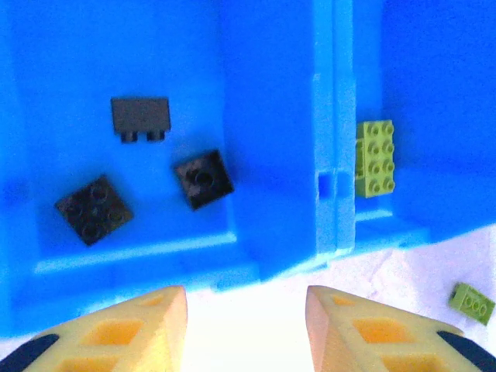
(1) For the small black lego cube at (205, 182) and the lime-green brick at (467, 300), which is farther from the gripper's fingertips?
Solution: lime-green brick
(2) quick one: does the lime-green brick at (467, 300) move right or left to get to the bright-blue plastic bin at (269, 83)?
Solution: left
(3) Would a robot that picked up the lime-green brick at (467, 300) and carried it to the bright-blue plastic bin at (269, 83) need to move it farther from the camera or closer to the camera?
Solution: closer
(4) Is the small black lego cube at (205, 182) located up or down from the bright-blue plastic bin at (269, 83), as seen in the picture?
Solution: down
